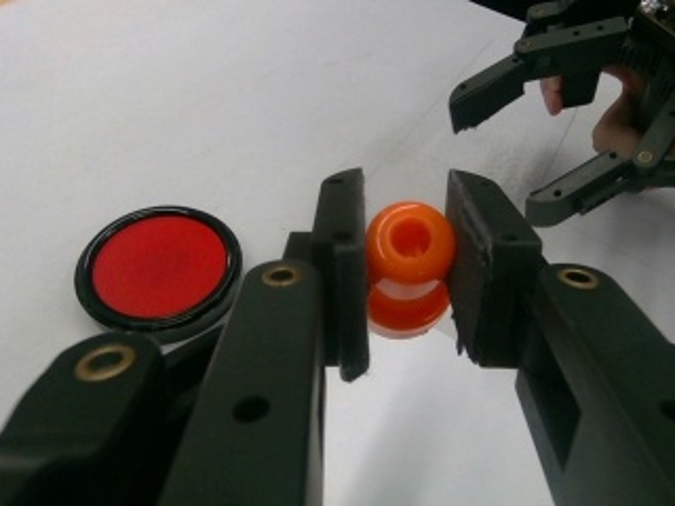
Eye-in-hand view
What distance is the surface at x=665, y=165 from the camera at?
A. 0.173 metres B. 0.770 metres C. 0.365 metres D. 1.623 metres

A

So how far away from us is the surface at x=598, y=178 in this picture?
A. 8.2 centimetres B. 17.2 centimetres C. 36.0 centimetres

B

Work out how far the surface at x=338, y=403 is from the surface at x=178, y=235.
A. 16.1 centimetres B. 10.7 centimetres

B

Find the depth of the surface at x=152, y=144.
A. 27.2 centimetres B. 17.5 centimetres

A

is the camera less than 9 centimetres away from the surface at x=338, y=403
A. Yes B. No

B

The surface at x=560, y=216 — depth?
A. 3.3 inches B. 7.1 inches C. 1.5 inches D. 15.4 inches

B

